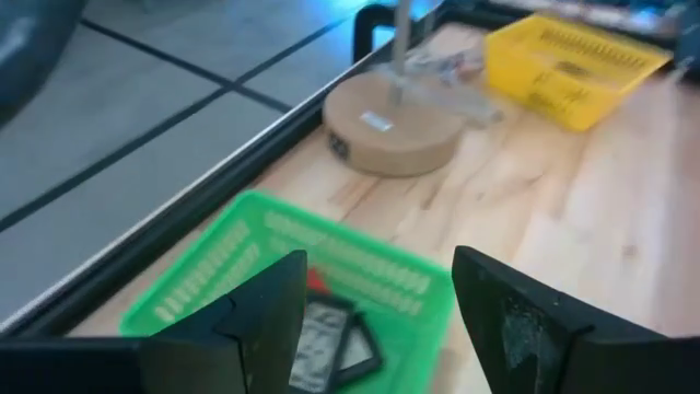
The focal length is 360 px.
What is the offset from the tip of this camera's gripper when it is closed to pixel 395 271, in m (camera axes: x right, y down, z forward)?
(0.016, 0.024, 0.104)

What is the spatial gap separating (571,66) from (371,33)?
0.266 m

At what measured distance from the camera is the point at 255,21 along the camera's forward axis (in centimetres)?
274.2

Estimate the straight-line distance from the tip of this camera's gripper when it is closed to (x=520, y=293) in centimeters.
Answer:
4.4

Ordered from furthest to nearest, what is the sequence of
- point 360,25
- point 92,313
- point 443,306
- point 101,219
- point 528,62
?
point 101,219
point 360,25
point 528,62
point 92,313
point 443,306

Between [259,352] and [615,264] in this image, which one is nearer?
[259,352]

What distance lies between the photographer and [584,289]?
0.829 ft

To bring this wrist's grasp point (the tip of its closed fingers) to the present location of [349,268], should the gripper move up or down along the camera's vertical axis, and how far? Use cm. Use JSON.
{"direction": "down", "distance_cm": 2.6}

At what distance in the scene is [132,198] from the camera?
151.2cm

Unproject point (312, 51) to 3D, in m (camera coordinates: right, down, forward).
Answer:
(-0.271, -1.001, 2.386)

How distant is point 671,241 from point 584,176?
0.082 metres

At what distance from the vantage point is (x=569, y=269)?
0.263 meters

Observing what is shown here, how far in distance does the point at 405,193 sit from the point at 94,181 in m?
1.761

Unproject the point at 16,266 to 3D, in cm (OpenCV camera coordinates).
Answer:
(-123.1, 24.3, 128.6)

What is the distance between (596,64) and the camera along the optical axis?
0.413 meters

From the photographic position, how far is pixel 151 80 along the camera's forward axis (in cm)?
218.0

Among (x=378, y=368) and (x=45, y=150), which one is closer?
(x=378, y=368)

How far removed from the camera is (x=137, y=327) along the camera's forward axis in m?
0.188

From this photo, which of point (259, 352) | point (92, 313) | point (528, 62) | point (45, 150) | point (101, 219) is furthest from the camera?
point (45, 150)

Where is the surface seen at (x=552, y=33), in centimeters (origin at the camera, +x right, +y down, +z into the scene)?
(25.1, -20.8, 43.8)

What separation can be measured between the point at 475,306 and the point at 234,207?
7.10 inches

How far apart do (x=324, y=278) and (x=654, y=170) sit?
328mm

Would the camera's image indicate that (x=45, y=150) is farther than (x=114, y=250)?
Yes

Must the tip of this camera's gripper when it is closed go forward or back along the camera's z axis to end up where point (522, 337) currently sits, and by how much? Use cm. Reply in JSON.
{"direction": "back", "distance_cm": 3.8}

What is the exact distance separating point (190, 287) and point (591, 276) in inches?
11.00

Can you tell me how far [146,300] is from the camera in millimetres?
193

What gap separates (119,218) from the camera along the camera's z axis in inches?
56.56
